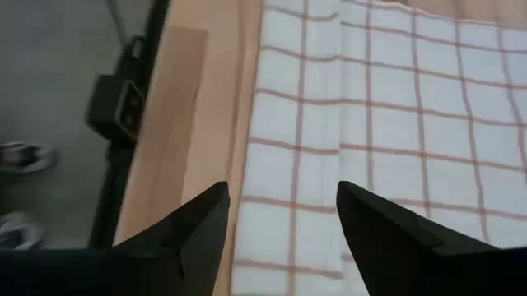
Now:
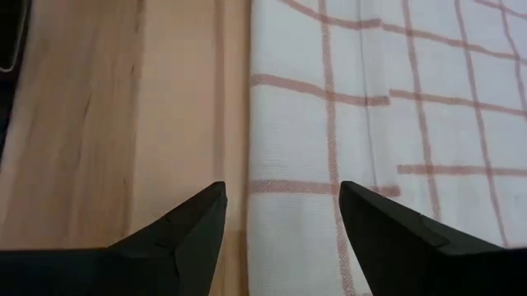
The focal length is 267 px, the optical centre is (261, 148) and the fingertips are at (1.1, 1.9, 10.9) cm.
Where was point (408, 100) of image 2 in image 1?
[360, 151]
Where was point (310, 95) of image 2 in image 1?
[284, 149]
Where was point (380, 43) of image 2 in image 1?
[339, 113]
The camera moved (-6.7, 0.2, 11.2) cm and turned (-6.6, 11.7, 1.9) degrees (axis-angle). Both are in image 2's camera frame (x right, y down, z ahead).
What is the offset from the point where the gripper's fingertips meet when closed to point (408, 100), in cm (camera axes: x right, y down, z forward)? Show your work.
Match in image 1: (360, 151)
Lens distortion: small
With the camera's turn undone = (360, 151) rotated by (6.6, -11.7, -1.9) degrees = (301, 118)
Parallax in x = 301 - 408 = -107 px
Pixels from centre = 301 - 261 = 40 px
Depth = (focal length * move right - pixels from centre * move ahead) / parallax = (267 * (-6.7) - 40 * 11.2) / (-107) = (-1788.9 - 448) / (-107) = -2236.9 / (-107) = 20.9 cm
Right of the camera = (x - centre x) * depth / focal length = (408 - 261) * 20.9 / 267 = 11.5 cm
Down from the camera = (y - centre y) * depth / focal length = (100 - 148) * 20.9 / 267 = -3.8 cm
Offset = (right, down, depth) - fingertips = (11.5, -3.8, 20.9) - (1.1, 1.9, 10.9) = (10.4, -5.7, 10.0) cm
If I closed now, would that point be between the fingertips? no
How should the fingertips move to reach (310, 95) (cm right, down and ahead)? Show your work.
Match in image 1: (284, 149)
Lens distortion: small
With the camera's turn undone = (284, 149) rotated by (6.6, -11.7, -1.9) degrees = (229, 118)
Parallax in x = 229 - 310 = -81 px
Pixels from centre = 229 - 261 = -32 px
Depth = (focal length * move right - pixels from centre * move ahead) / parallax = (267 * (-6.7) - (-32) * 11.2) / (-81) = (-1788.9 - (-358.4)) / (-81) = -1430.5 / (-81) = 17.7 cm
Right of the camera = (x - centre x) * depth / focal length = (310 - 261) * 17.7 / 267 = 3.2 cm
Down from the camera = (y - centre y) * depth / focal length = (95 - 148) * 17.7 / 267 = -3.5 cm
Offset = (right, down, depth) - fingertips = (3.2, -3.5, 17.7) - (1.1, 1.9, 10.9) = (2.1, -5.4, 6.8) cm
If I closed now, would that point be between the fingertips? no
